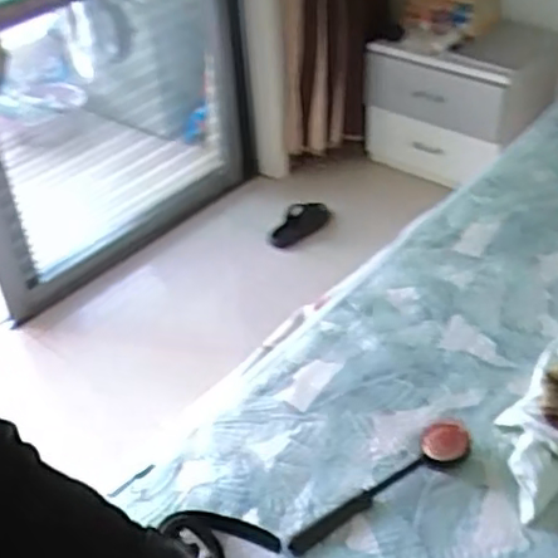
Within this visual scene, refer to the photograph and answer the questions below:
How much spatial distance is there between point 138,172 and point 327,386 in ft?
4.273

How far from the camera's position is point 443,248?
1739 mm

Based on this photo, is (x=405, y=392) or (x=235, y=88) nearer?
(x=405, y=392)

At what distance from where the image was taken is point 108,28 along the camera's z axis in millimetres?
2528

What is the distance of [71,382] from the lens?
217.9 cm

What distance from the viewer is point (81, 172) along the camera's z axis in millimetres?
2396

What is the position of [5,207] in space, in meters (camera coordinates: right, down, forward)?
(-0.737, -0.191, 2.014)

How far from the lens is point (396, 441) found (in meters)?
1.309

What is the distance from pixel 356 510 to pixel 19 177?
5.366 feet

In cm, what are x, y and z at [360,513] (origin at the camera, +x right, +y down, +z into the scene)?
(12.2, 35.5, 119.4)

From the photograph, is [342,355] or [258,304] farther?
[258,304]

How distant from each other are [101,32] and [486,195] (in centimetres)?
141.2

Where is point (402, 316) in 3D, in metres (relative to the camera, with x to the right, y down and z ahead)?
(0.248, 0.073, 1.555)

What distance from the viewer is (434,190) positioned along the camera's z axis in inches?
107.62

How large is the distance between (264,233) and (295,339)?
105.8 centimetres

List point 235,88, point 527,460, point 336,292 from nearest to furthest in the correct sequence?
point 527,460 < point 336,292 < point 235,88

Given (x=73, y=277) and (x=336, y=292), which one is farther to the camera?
(x=73, y=277)

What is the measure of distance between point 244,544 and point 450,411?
43.4 centimetres

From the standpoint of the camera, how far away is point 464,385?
140.3 centimetres

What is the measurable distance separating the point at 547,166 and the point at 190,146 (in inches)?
49.37

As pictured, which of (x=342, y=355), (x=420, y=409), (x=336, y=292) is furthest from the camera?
(x=336, y=292)

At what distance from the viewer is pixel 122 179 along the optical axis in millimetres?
2446

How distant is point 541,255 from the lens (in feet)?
5.512
